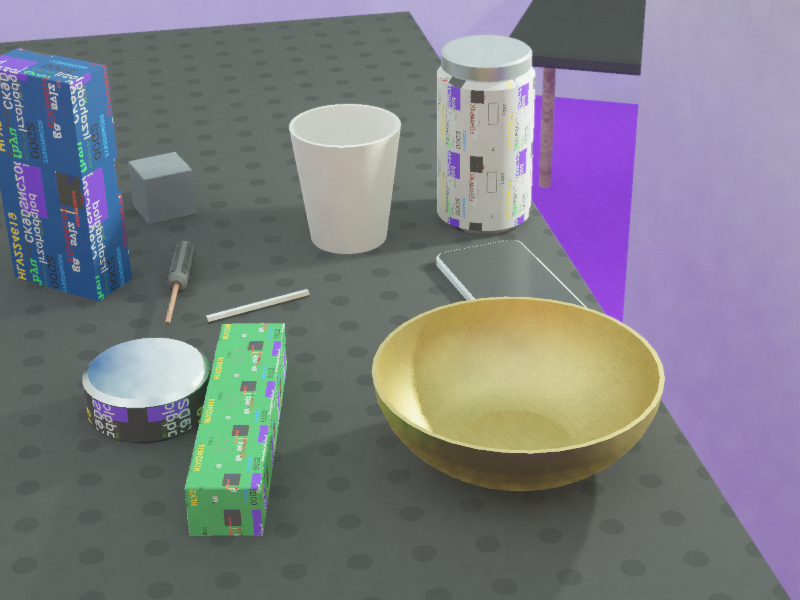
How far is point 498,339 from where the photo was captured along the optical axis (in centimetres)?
99.1

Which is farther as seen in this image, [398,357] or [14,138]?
[14,138]

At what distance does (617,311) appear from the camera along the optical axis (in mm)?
2783

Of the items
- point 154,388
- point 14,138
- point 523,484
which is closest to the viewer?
point 523,484

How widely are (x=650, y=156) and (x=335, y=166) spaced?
79.9 cm

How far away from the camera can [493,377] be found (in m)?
0.985

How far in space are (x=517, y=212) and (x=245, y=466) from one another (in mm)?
424

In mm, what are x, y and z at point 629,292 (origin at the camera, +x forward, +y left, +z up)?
(1972, -315, 10)

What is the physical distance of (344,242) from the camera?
117.1cm

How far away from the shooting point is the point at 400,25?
1.674 m

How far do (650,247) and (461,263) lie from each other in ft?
2.550

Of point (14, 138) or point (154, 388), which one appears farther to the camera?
point (14, 138)

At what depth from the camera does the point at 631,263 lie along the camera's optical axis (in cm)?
195.0

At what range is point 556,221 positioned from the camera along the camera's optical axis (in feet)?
10.254

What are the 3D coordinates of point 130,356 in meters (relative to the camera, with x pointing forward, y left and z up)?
(0.976, 0.183, -0.038)

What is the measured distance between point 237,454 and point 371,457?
0.324 ft

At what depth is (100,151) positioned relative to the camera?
1.073 metres
